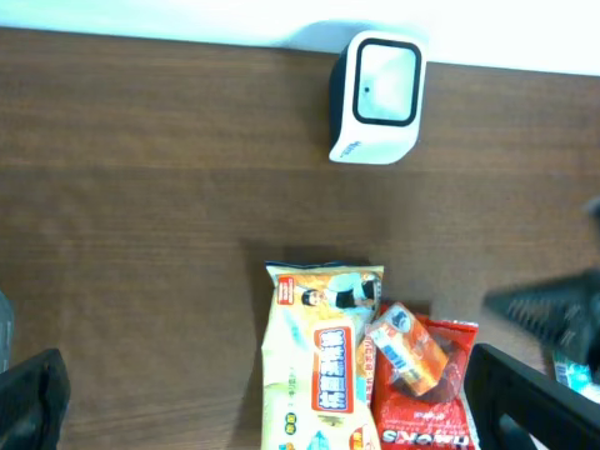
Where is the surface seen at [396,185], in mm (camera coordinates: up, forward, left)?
(48, 504, -117)

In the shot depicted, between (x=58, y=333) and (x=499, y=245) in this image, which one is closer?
(x=58, y=333)

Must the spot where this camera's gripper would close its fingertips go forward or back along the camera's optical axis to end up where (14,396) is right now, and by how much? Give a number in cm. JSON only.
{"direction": "back", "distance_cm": 2.2}

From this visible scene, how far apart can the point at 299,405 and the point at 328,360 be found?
0.173 ft

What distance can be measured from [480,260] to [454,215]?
2.54 inches

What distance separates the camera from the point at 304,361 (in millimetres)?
414

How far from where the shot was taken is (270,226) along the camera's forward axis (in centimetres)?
45.3

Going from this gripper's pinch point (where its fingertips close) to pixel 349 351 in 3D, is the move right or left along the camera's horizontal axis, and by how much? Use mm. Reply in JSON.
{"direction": "right", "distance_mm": 57}

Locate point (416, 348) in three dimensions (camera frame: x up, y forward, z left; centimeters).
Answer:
(-12.2, 40.8, -11.4)

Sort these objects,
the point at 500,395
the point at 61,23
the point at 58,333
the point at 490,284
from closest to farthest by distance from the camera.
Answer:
the point at 500,395 < the point at 58,333 < the point at 61,23 < the point at 490,284

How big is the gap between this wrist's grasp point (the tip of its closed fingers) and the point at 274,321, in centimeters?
32.3

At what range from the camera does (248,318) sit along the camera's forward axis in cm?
43.0

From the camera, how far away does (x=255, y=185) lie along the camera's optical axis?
45.6 cm

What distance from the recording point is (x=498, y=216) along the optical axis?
21.12 inches

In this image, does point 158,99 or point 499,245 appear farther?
point 499,245

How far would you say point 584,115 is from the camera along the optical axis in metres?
0.604

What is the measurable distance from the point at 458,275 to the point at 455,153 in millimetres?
156

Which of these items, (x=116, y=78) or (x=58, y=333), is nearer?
(x=58, y=333)

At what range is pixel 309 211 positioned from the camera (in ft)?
1.535

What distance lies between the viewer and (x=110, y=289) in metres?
0.397

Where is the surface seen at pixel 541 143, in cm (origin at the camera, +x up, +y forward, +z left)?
(11.2, 57.6, -32.9)

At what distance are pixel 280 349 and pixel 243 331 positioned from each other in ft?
0.146

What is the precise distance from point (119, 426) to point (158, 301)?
0.124 metres

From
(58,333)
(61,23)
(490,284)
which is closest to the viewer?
(58,333)

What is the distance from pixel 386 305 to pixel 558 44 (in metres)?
0.402

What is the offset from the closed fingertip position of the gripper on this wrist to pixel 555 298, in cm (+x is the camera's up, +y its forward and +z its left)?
(-2.3, 23.2, -20.6)

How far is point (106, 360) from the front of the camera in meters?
0.386
